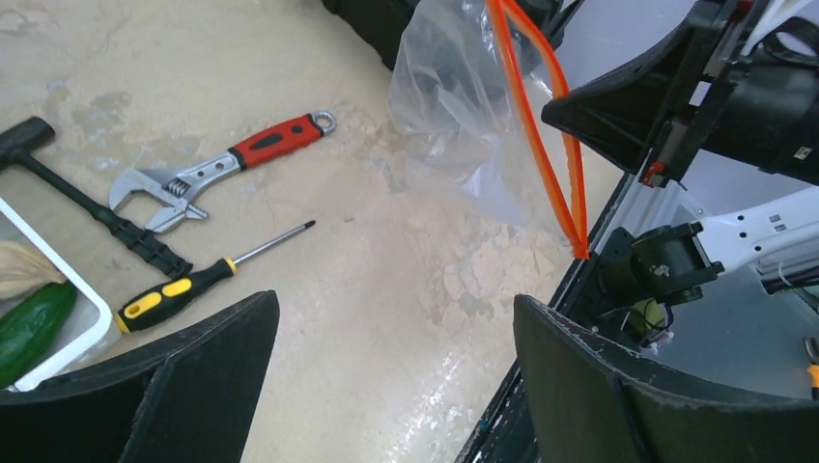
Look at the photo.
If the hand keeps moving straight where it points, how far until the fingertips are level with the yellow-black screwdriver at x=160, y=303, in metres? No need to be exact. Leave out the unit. 0.11
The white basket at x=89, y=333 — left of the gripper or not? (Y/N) Y
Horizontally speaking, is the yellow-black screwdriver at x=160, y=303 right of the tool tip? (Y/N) N
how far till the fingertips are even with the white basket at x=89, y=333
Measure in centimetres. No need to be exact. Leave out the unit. 6
